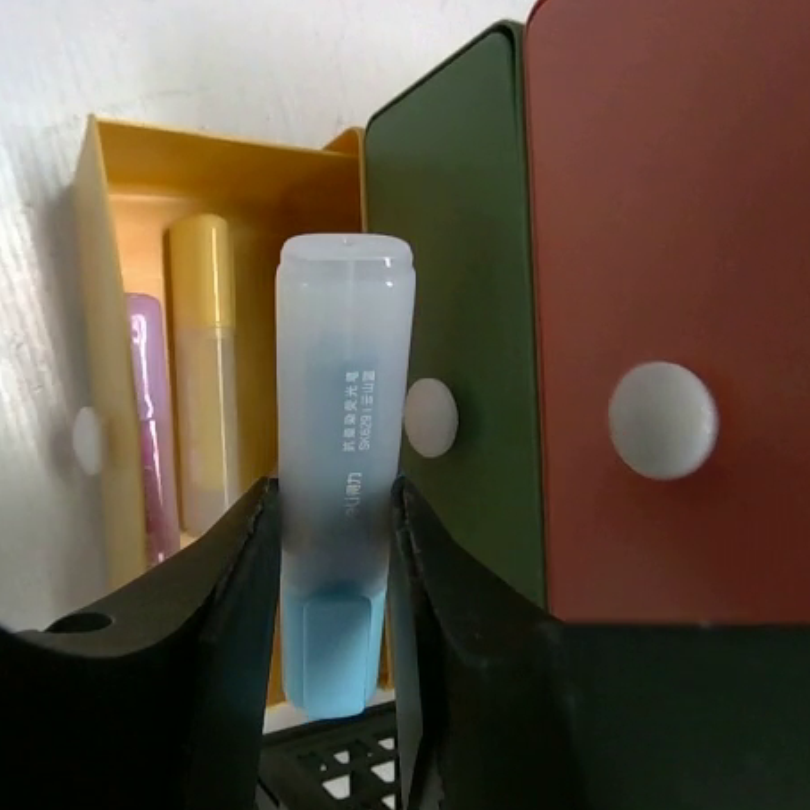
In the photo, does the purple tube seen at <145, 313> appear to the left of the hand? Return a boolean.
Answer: True
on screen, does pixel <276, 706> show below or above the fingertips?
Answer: Below.
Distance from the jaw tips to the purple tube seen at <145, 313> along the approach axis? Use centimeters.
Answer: About 11.3 centimeters.
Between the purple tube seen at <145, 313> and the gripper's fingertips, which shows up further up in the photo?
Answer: The purple tube seen at <145, 313>.
